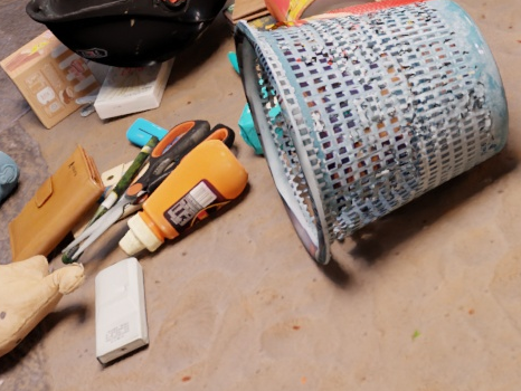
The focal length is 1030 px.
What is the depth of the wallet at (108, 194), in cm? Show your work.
Edge pixels: (144, 151), (76, 235)
Real size parallel to the image plane: about 12.3 cm
Size in pixels = sqrt((144 - 76)^2 + (235 - 151)^2) = 108 px
Depth = focal length * real size / size in pixels = 1030 * 12.3 / 108 = 117.3 cm
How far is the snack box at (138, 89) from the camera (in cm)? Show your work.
Edge pixels: (99, 117), (173, 59)
Real size parallel to the image plane: about 12.6 cm
Size in pixels = sqrt((173 - 99)^2 + (117 - 59)^2) = 94 px
Depth = focal length * real size / size in pixels = 1030 * 12.6 / 94 = 138.1 cm
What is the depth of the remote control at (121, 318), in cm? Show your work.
Edge pixels: (120, 261), (122, 356)
Real size parallel to the image plane: about 9.2 cm
Size in pixels = sqrt((122 - 120)^2 + (356 - 261)^2) = 95 px
Depth = focal length * real size / size in pixels = 1030 * 9.2 / 95 = 99.7 cm
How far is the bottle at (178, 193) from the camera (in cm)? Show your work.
Edge pixels: (119, 246), (238, 159)
Real size parallel to the image plane: about 15.1 cm
Size in pixels = sqrt((238 - 119)^2 + (246 - 159)^2) = 147 px
Depth = focal length * real size / size in pixels = 1030 * 15.1 / 147 = 105.8 cm
